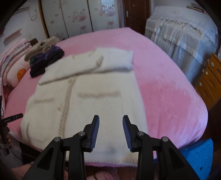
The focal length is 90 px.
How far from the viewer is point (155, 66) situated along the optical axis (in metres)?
0.354

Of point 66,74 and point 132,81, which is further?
point 66,74

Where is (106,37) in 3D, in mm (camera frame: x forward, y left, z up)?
(762, 58, 622)

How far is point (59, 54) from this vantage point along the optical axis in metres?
0.548

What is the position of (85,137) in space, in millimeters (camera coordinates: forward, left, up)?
(72, 26, -42)

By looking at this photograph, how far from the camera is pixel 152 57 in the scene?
1.333 ft

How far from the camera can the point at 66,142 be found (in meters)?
0.066

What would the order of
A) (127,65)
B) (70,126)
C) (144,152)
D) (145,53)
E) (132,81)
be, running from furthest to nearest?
1. (145,53)
2. (127,65)
3. (132,81)
4. (70,126)
5. (144,152)

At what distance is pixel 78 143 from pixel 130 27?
3021mm

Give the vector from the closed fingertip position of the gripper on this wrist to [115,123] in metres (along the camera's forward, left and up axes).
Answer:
(0.088, -0.010, -0.038)

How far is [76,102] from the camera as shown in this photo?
26.2 centimetres

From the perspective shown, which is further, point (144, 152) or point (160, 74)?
point (160, 74)

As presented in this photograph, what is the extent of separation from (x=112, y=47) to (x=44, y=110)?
0.549m

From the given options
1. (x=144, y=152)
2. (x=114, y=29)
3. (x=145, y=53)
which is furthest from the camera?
(x=114, y=29)

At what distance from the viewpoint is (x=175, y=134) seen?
17.7 centimetres

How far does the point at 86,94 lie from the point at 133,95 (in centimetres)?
15.6

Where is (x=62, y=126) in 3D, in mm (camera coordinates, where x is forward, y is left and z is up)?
(212, 147, -95)

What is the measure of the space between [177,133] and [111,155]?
0.201 m

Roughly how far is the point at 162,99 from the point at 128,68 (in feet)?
0.622

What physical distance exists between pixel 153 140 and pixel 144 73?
0.307 meters

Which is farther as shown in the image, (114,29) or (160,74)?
(114,29)

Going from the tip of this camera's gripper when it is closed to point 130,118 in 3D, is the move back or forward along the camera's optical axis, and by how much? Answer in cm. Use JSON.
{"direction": "forward", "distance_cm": 9.0}

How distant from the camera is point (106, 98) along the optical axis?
264mm

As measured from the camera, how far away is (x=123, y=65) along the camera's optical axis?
13.83 inches

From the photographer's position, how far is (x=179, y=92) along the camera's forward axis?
9.56 inches

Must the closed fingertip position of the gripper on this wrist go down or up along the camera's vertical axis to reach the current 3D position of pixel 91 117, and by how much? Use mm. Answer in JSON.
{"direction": "down", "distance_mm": 26}

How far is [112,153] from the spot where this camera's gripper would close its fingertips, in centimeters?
11.8
